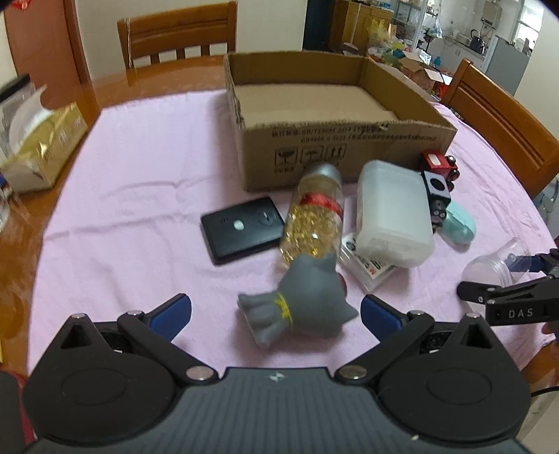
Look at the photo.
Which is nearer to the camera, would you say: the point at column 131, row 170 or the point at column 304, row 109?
the point at column 131, row 170
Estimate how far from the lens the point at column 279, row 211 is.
approximately 23.9cm
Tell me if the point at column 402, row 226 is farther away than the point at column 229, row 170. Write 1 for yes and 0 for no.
0
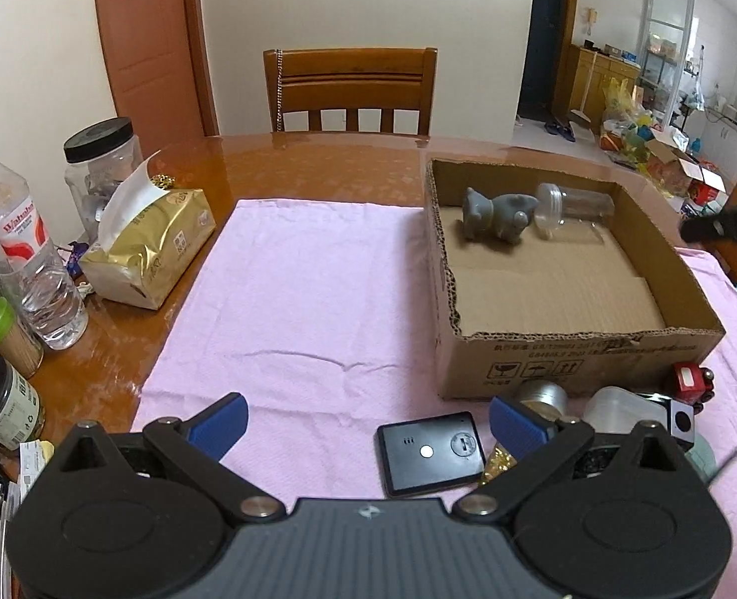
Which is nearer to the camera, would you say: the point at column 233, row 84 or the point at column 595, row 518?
the point at column 595, row 518
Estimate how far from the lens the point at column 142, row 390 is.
approximately 25.2cm
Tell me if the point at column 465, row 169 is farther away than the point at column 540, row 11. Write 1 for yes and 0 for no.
0
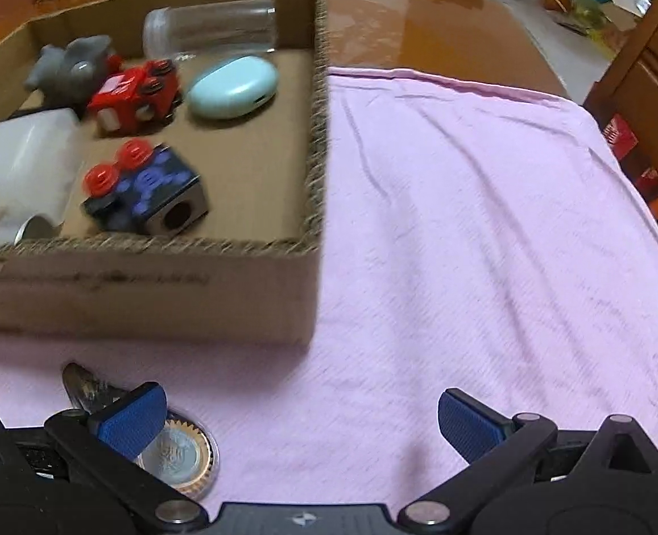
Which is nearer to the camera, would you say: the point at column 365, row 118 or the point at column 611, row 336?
the point at column 611, row 336
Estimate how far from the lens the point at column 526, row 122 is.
approximately 28.8cm
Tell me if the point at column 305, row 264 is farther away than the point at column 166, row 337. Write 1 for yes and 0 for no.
0
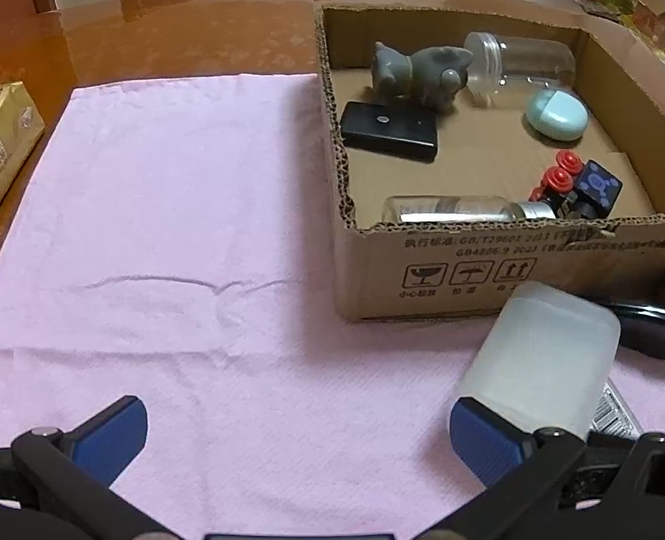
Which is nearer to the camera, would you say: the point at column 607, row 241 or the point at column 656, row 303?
the point at column 607, row 241
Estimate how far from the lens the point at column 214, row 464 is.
approximately 20.9cm
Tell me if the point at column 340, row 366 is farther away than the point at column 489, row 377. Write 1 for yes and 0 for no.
1
